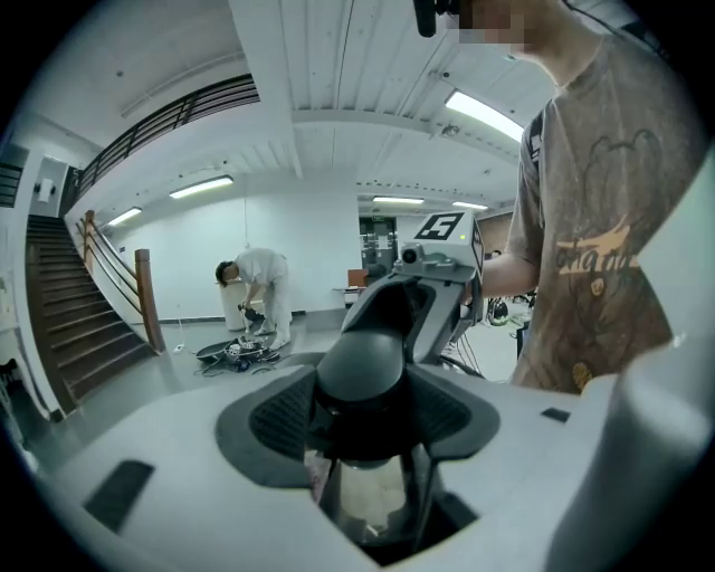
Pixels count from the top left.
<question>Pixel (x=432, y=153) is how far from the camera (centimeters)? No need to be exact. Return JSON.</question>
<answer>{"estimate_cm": 225}</answer>
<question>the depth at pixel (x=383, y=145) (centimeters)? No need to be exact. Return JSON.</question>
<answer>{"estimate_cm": 210}</answer>
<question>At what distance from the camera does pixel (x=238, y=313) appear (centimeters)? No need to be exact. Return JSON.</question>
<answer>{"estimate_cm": 216}</answer>
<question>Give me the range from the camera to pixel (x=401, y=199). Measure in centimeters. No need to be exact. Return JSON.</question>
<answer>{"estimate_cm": 332}</answer>
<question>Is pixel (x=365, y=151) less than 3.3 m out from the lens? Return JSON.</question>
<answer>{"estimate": true}</answer>
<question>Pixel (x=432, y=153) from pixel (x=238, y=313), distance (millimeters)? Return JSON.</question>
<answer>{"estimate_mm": 3988}</answer>
